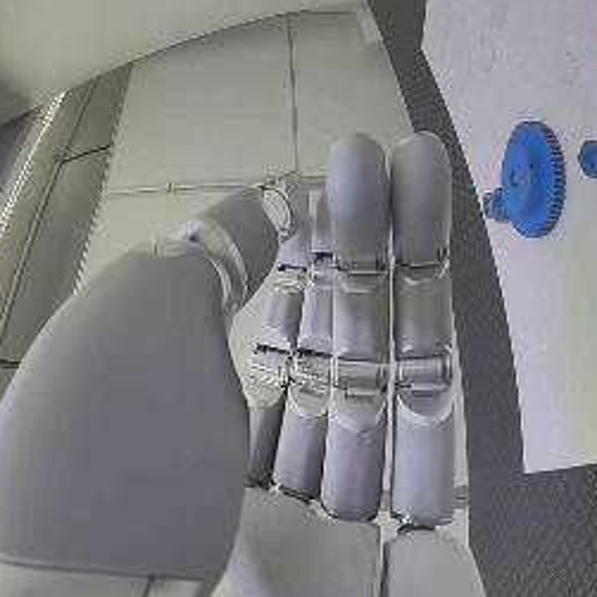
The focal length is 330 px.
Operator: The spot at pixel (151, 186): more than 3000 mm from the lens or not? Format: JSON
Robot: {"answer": false}
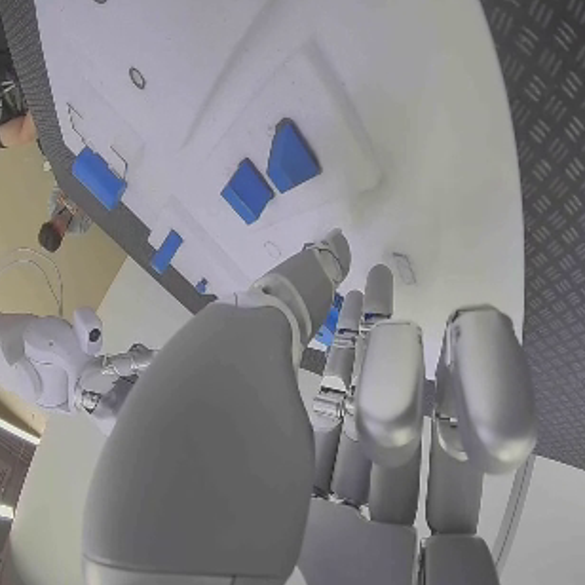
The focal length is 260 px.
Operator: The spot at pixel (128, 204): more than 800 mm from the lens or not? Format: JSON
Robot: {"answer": false}
